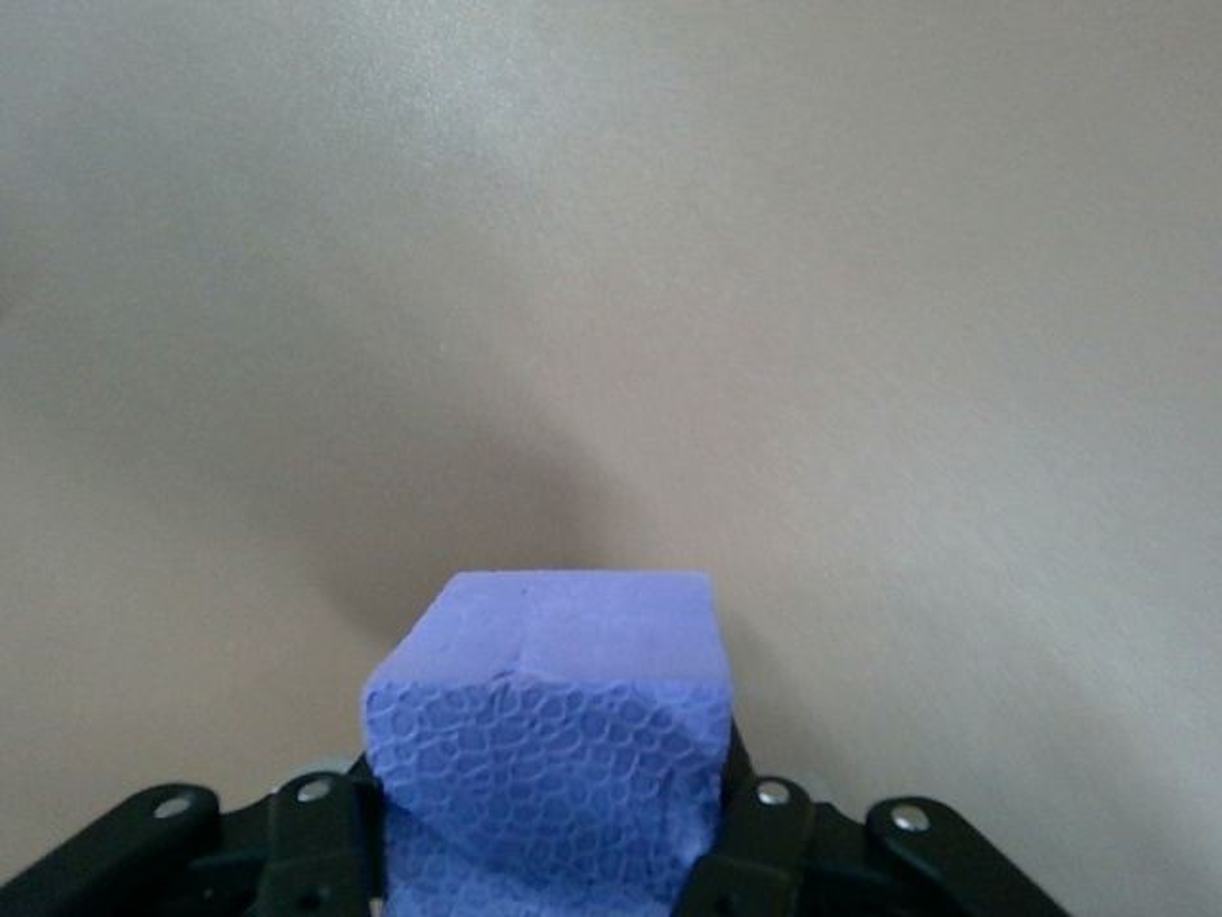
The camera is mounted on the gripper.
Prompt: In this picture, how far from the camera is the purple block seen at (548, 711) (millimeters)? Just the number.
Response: 112

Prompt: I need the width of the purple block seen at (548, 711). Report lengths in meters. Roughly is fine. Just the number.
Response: 0.06

